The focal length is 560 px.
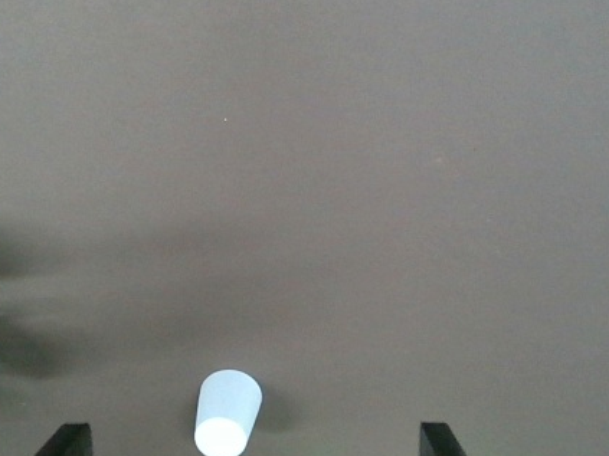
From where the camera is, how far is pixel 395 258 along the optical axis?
618 mm

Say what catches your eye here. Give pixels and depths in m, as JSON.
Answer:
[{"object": "blue cup", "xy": [228, 412], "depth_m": 0.591}]

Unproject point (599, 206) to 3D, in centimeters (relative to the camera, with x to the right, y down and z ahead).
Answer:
(31.1, -2.3, 60.0)

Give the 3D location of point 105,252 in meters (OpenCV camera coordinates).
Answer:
(-0.223, 0.028, 0.616)

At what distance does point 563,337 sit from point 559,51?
318 millimetres

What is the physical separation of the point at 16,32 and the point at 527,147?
0.525 metres

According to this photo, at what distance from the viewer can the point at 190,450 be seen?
2.308 ft

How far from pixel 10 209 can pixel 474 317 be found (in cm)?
53.4

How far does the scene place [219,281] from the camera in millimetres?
627

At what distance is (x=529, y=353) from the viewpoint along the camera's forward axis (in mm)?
657

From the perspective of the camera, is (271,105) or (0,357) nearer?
(271,105)

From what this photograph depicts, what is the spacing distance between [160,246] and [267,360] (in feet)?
0.607

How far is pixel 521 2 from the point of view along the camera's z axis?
53.6 centimetres

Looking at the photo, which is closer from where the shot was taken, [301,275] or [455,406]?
[301,275]

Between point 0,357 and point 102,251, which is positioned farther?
point 0,357

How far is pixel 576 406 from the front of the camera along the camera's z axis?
0.680 metres

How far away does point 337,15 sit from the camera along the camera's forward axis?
0.538m

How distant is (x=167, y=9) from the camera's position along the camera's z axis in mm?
536
